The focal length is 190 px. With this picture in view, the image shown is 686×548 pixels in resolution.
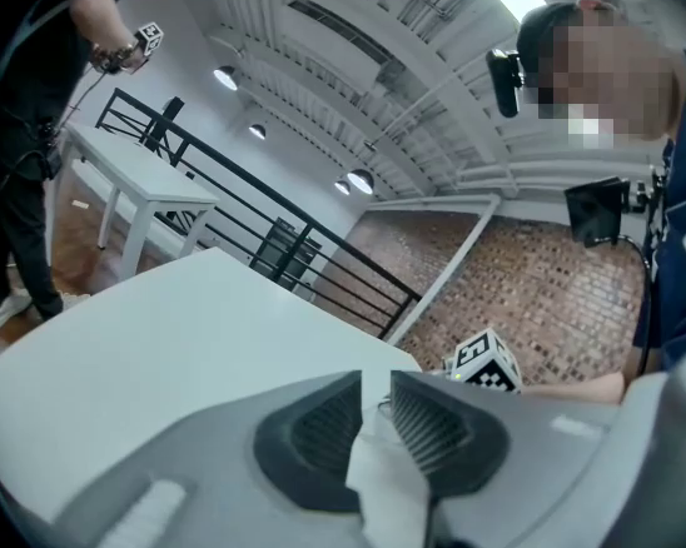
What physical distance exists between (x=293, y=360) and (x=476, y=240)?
2238mm

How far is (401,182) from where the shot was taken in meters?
3.833

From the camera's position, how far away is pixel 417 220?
10.238 feet

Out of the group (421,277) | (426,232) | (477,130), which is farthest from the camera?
(426,232)

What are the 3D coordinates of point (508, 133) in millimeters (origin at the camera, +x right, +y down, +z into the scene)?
(1558, -1400, 1161)

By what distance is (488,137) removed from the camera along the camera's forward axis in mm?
1262

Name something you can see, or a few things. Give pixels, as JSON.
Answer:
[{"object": "white tissue scrap", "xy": [392, 487]}]

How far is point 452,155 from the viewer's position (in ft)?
6.564

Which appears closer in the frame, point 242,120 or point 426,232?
point 426,232

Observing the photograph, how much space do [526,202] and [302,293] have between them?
506.7cm

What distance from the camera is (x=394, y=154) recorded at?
2.784m

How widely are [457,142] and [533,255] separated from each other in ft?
5.399

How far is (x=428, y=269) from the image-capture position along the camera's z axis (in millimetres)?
2304

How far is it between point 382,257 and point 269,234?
3159 millimetres

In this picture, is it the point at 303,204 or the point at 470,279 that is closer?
the point at 470,279

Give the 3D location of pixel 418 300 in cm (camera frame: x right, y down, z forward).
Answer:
(83.7, 30.0, 197.0)

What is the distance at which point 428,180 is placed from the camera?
3050 mm

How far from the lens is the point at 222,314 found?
12.35 inches
